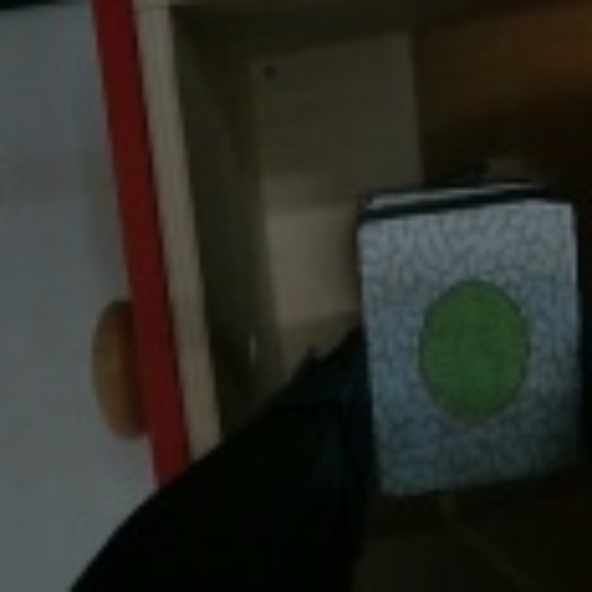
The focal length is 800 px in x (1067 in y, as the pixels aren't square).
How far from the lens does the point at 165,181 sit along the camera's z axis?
0.417 feet

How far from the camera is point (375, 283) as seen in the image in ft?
0.426

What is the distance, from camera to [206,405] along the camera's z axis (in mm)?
129

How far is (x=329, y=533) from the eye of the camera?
0.101 metres

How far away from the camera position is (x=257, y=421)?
0.359ft

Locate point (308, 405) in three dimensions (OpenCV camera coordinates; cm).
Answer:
(0.2, 1.1, 11.2)

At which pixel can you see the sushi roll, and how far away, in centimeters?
(482,344), 12.9 centimeters

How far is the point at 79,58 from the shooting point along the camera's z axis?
0.817ft

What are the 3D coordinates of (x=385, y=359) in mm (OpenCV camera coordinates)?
(15, 8, 132)

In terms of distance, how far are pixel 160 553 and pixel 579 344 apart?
0.077 meters

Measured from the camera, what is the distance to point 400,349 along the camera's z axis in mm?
131

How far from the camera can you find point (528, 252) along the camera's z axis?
12.6 cm
